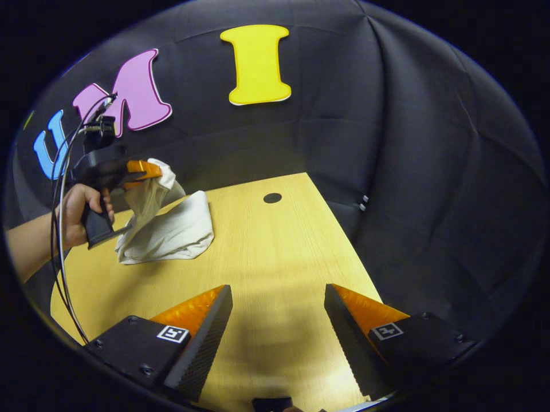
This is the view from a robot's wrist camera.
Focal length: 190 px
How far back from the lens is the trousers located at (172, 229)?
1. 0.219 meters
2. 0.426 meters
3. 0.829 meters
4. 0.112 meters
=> 2
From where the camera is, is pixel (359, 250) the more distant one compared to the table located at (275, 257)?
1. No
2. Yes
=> 2
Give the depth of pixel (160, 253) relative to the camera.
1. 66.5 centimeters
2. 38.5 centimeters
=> 2
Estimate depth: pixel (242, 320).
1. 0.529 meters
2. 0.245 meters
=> 2
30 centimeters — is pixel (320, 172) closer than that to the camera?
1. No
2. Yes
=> 1
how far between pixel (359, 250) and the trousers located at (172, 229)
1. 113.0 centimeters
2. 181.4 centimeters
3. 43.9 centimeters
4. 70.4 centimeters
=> 4
